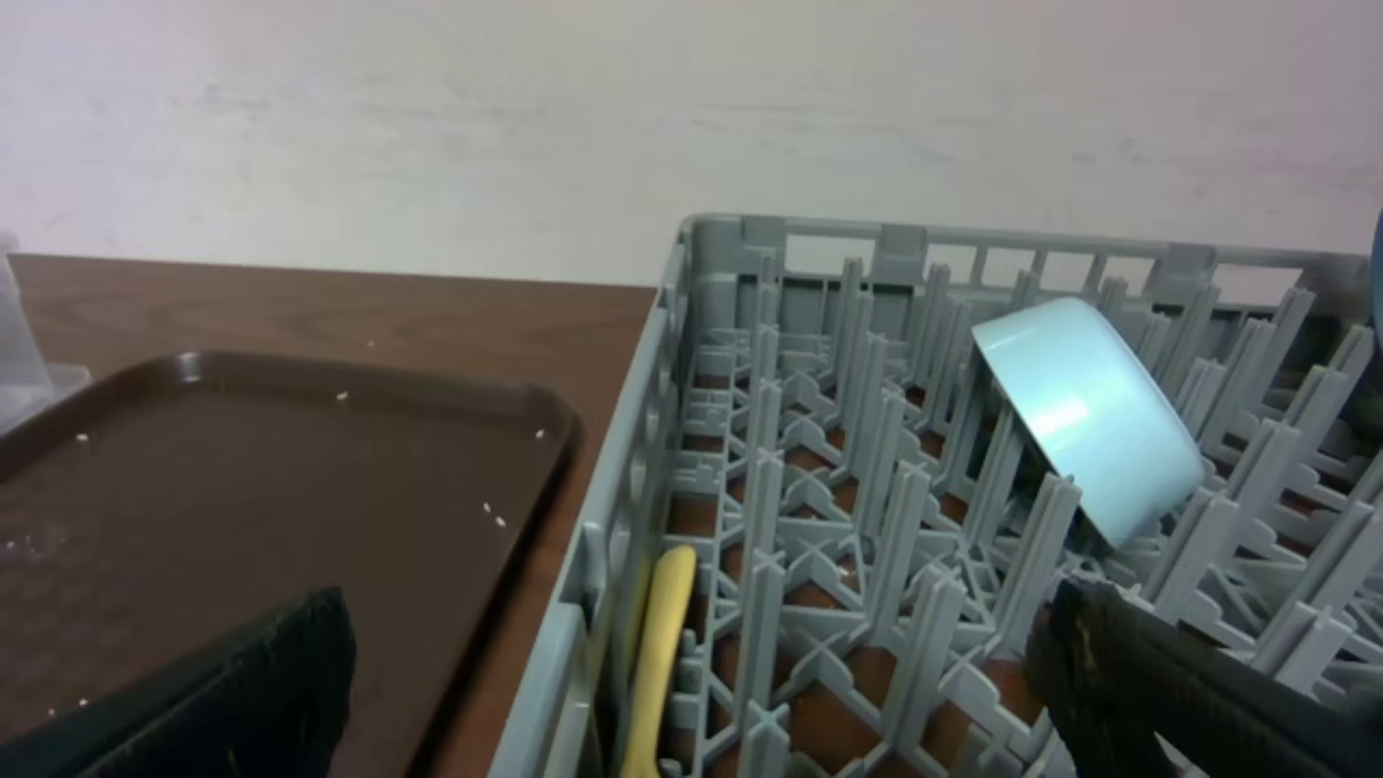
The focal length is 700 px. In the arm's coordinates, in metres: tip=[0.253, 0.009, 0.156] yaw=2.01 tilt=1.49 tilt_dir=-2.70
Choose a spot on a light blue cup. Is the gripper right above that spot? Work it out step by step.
Light blue cup: at (1081, 411)
Going straight down, the gripper lands: below the image
Error right in the image: about 0.158 m
Error up in the image: about 0.174 m
Image right, in the arm's axes = (cos(yaw), sin(yaw)) = (cos(2.01), sin(2.01)) = (-0.425, 0.905)
Image up, in the arm's axes = (-sin(yaw), cos(yaw)) = (-0.905, -0.425)
Move = error right * image right + error up * image up = 0.158 * (-0.425, 0.905) + 0.174 * (-0.905, -0.425) = (-0.225, 0.069) m
New position = tip + move = (0.253, 0.009) + (-0.225, 0.069) = (0.028, 0.078) m
Distance to move = sqrt((-0.225)^2 + 0.069^2) = 0.235 m
Lined up (within 0.02 m)? 0.235 >= 0.02, so no
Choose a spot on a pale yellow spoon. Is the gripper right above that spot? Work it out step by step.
Pale yellow spoon: at (664, 636)
Going straight down, the gripper lands: below the image
Error right in the image: about -0.008 m
Error up in the image: about 0.120 m
Image right, in the arm's axes = (cos(yaw), sin(yaw)) = (cos(2.01), sin(2.01)) = (-0.425, 0.905)
Image up, in the arm's axes = (-sin(yaw), cos(yaw)) = (-0.905, -0.425)
Move = error right * image right + error up * image up = -0.008 * (-0.425, 0.905) + 0.120 * (-0.905, -0.425) = (-0.105, -0.058) m
New position = tip + move = (0.253, 0.009) + (-0.105, -0.058) = (0.148, -0.049) m
Distance to move = sqrt((-0.105)^2 + (-0.058)^2) = 0.120 m
Lined up (within 0.02 m)? 0.120 >= 0.02, so no
